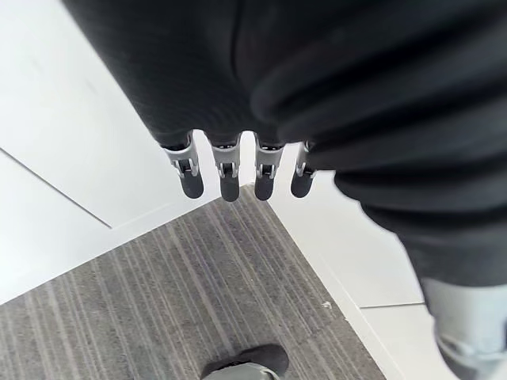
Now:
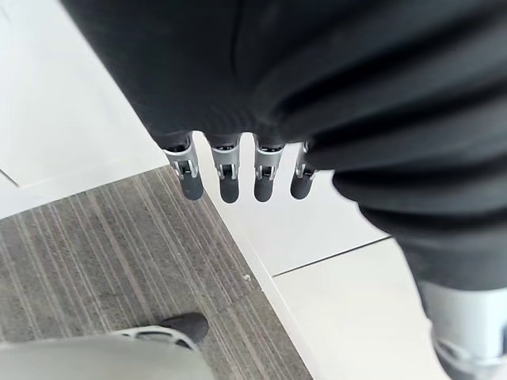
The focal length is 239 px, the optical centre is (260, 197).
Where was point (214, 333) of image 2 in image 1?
[295, 368]
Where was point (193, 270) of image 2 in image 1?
[268, 297]
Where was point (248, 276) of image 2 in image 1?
[328, 303]
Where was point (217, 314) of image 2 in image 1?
[297, 346]
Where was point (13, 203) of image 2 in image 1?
[107, 241]
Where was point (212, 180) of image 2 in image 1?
[279, 202]
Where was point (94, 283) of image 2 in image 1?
[177, 312]
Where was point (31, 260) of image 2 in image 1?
[124, 292]
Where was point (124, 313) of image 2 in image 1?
[204, 342]
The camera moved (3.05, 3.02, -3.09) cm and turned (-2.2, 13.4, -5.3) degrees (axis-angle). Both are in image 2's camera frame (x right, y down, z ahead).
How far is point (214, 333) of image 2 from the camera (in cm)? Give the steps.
In image 1: (295, 368)
Lens distortion: small
Corrected for the turn = (295, 368) rotated by (2.2, -13.4, 5.3) degrees = (224, 354)
Shift in y = 354 - 333 = 21 px
Pixels from centre = 354 - 197 = 157 px
Depth = (focal length * move down - pixels from centre * move ahead) / shift = (239 * 3.02 - 157 * (-3.09)) / 21 = (721.78 - (-485.13)) / 21 = 1206.91 / 21 = 57.5 cm
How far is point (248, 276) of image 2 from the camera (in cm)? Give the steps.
In image 1: (328, 303)
Lens distortion: small
Corrected for the turn = (328, 303) rotated by (2.2, -13.4, 5.3) degrees = (261, 292)
Shift in y = 292 - 276 = 16 px
Pixels from centre = 292 - 197 = 95 px
Depth = (focal length * move down - pixels from centre * move ahead) / shift = (239 * 3.02 - 95 * (-3.09)) / 16 = (721.78 - (-293.55)) / 16 = 1015.33 / 16 = 63.5 cm
